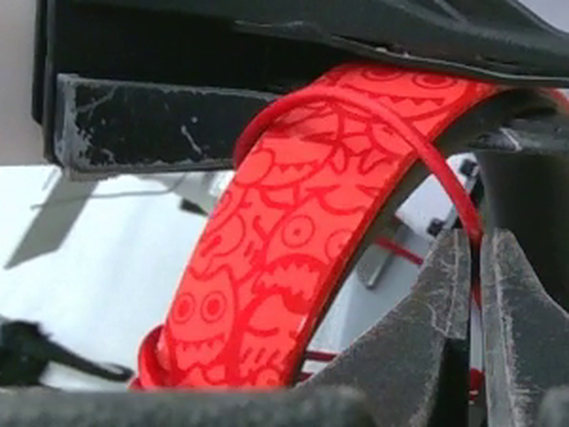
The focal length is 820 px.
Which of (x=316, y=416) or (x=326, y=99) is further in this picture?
(x=326, y=99)

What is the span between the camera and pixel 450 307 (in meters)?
0.102

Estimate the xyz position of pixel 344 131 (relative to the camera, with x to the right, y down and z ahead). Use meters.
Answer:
(0.012, -0.016, 0.165)

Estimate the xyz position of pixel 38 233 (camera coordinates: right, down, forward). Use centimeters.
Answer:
(-39.0, 2.9, 148.8)

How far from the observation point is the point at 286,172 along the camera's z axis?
164 mm

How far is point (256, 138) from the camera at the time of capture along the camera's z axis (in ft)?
0.581

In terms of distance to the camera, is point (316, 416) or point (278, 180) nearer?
point (316, 416)

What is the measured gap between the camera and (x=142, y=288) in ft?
10.316

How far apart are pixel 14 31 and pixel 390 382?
152 millimetres

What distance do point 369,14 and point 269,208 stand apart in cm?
5.1

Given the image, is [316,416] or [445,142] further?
[445,142]

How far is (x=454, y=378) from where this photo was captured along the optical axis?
8.1 cm

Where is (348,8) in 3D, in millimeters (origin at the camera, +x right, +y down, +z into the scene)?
(14, -45, 180)

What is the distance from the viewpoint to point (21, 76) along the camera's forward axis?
20.6 cm

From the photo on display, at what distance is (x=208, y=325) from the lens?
15.9cm

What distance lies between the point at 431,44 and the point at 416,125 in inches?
0.96

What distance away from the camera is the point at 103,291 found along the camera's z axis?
10.110ft

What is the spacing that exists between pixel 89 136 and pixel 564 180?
130mm

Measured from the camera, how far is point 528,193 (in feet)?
0.781

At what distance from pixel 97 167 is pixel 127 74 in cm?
2.2
